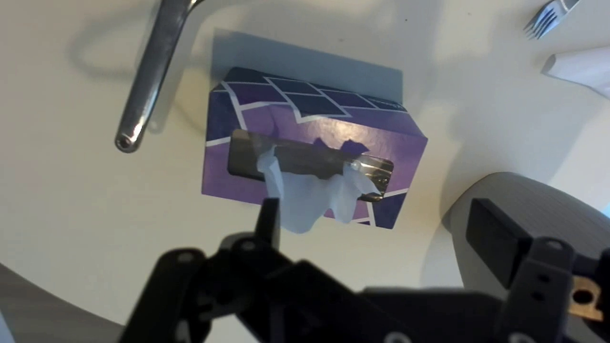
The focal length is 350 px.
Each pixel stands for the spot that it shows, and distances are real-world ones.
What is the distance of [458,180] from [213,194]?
357mm

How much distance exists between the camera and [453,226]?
53.2 centimetres

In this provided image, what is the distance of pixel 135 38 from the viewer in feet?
1.416

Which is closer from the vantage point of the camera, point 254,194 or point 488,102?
point 254,194

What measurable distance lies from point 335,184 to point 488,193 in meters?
0.268

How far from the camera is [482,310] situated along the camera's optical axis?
8.8cm

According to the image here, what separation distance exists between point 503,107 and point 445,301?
458 millimetres

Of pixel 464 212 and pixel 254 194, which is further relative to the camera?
pixel 464 212

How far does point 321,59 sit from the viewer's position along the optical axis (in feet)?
1.451

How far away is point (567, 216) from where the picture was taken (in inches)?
14.91

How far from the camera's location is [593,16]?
0.416 metres

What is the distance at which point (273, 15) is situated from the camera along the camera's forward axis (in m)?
0.418

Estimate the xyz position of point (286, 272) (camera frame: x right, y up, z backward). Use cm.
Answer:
(-0.6, -2.7, -9.4)

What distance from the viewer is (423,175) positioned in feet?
1.708

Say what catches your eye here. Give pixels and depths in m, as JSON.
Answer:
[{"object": "box", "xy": [381, 126], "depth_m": 0.362}, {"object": "tissue", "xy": [305, 198], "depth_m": 0.335}]

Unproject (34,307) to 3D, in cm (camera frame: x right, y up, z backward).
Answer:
(-139.6, -69.1, -178.8)

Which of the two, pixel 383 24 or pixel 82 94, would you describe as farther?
pixel 82 94

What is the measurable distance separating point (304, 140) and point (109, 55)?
0.281 m
